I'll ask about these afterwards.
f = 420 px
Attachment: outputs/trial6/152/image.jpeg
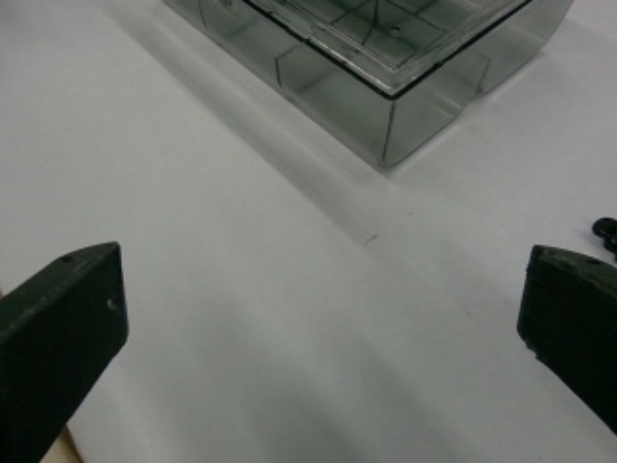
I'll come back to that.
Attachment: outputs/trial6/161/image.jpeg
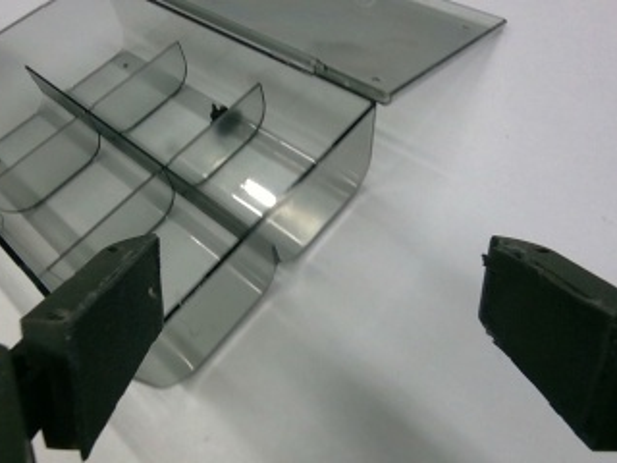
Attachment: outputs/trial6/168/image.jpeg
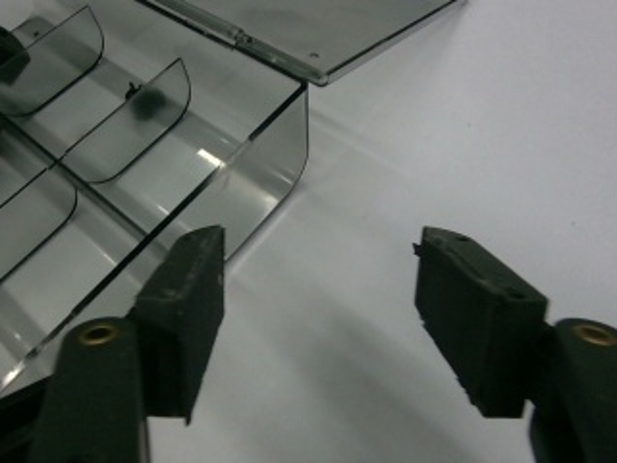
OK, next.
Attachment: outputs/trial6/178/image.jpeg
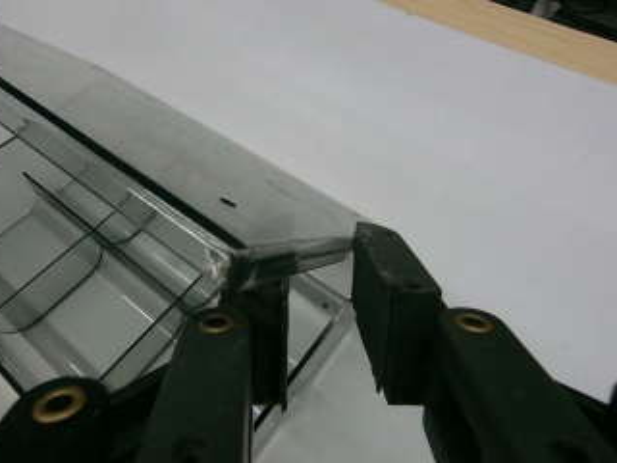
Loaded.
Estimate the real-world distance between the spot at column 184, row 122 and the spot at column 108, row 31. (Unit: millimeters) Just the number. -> 132
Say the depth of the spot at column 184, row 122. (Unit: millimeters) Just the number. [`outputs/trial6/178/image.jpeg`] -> 271
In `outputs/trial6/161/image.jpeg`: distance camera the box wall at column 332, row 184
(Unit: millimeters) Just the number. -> 158
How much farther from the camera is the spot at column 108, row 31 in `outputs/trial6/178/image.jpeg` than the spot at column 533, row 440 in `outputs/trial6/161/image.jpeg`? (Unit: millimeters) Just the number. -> 193
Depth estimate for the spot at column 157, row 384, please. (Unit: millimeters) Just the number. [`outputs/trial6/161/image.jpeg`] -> 146
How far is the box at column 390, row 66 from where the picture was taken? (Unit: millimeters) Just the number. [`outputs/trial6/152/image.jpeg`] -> 138
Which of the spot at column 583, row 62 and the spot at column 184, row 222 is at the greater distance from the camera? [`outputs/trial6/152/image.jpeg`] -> spot at column 583, row 62
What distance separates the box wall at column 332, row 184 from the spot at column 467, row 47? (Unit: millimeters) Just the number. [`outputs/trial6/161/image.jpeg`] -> 127
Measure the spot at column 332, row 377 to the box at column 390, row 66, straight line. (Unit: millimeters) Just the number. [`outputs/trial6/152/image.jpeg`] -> 103
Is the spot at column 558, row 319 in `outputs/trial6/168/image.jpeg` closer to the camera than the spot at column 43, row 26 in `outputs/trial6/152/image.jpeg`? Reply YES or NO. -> YES
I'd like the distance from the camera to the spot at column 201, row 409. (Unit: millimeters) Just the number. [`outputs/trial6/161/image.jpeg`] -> 146
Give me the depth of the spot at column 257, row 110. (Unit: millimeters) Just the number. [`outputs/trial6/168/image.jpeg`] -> 175
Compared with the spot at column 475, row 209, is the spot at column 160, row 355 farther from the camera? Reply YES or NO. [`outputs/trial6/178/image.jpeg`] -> NO
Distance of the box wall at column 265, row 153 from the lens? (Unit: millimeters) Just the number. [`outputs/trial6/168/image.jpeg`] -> 122
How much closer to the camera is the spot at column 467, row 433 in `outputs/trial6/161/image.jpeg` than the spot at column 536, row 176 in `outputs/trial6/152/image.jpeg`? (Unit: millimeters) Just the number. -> 36
